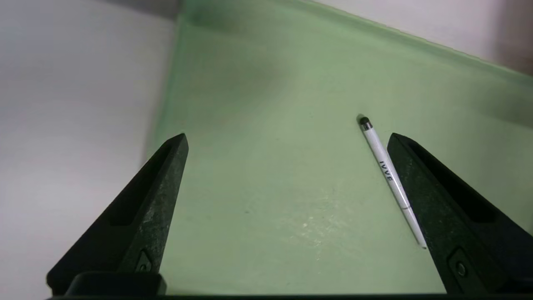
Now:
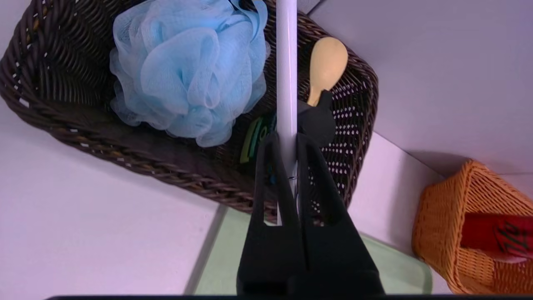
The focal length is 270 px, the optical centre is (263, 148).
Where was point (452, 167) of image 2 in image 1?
out of view
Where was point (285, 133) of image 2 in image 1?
moved
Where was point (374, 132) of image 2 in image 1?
out of view
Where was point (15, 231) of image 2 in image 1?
out of view
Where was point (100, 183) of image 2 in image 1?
out of view
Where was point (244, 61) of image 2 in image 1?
out of view
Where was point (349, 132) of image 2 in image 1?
out of view
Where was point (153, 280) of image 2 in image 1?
[105, 117]
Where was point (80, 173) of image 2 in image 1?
out of view
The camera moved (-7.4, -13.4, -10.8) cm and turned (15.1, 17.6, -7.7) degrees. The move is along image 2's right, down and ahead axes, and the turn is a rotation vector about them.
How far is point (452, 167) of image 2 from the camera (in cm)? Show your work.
Match in image 1: out of view, so can't triangulate
Depth by eye ≈ 45.9 cm
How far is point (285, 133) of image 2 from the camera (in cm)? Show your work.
Match in image 1: it moved, so can't triangulate
Depth by eye ≈ 11.8 cm
